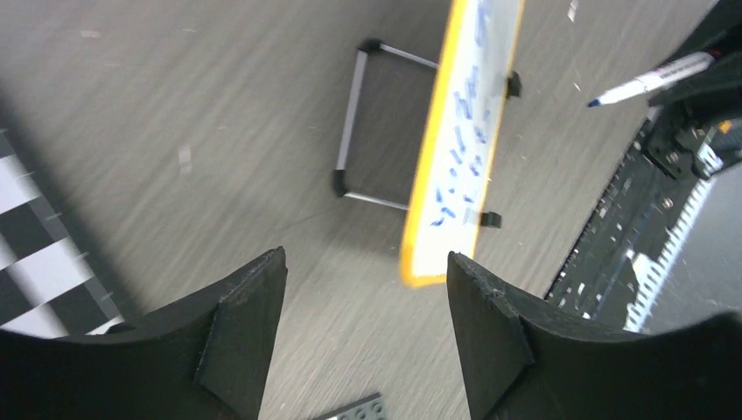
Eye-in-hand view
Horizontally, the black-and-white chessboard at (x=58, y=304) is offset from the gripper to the left.
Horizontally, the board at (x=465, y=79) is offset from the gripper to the right.
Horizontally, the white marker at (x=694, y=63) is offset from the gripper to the right.
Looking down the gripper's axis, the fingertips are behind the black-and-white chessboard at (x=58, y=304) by two inches.
